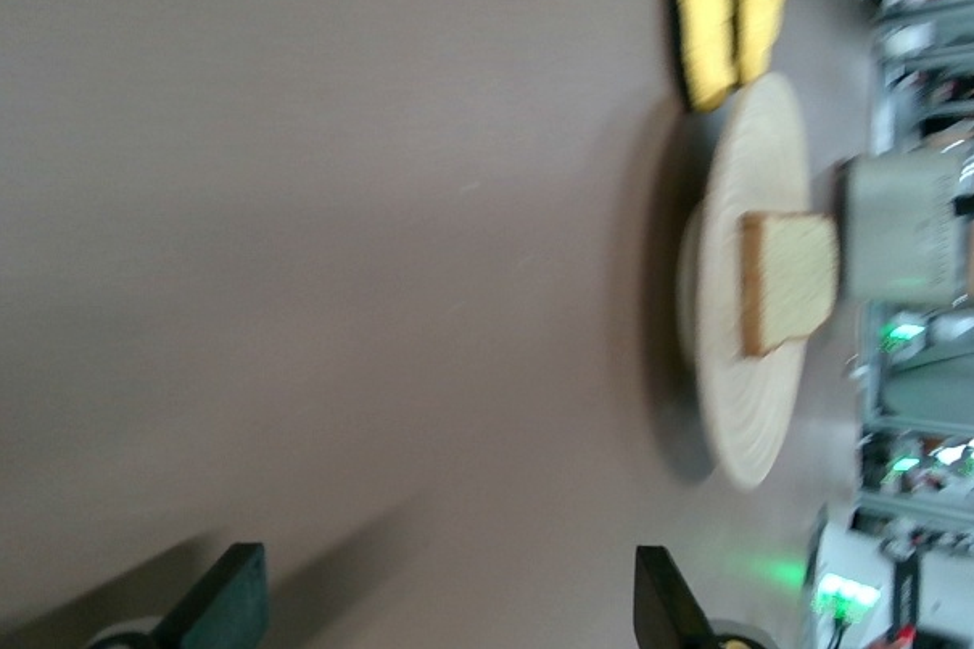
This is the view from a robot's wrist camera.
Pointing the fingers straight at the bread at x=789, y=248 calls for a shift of 22 cm right and 9 cm up.
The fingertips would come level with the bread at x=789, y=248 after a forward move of 28 cm.
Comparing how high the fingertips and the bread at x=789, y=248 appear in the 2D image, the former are lower.
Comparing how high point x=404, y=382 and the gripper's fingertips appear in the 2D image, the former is higher.
